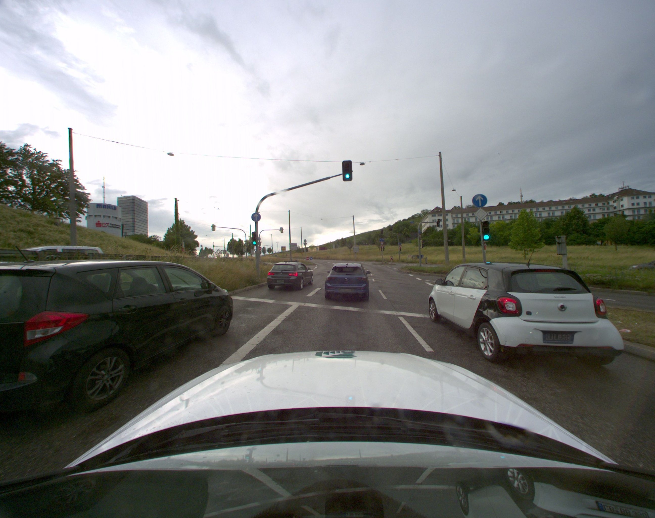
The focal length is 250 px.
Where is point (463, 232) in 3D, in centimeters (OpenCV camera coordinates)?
(2104, -398, 3915)

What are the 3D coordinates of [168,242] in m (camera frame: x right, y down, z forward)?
(-31.03, -2.82, 46.41)

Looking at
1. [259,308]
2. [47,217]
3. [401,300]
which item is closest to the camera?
[259,308]

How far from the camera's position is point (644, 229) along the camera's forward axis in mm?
49797

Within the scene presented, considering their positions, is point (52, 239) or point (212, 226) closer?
point (52, 239)

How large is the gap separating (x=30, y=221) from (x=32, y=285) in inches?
1411

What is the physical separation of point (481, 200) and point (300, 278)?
8947mm

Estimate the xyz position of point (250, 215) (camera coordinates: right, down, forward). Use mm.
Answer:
(-5218, -2651, 15606)

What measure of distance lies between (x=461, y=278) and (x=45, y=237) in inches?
1326

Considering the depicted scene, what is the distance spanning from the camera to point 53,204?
95.1 ft

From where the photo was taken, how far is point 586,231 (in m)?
68.1

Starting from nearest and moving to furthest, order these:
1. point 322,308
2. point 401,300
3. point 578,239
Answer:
point 322,308 < point 401,300 < point 578,239

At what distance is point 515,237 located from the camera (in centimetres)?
3612

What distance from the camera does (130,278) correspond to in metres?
3.42

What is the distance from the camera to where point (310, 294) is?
1094 centimetres

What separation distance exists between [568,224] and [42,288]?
97598 mm

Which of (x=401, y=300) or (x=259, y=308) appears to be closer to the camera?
(x=259, y=308)

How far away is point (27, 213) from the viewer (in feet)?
91.3

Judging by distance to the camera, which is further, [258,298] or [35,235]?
[35,235]

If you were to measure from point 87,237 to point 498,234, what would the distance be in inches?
3275

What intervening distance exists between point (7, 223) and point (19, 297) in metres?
32.2

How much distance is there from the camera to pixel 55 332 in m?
2.27

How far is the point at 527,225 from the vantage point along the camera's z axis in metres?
35.2
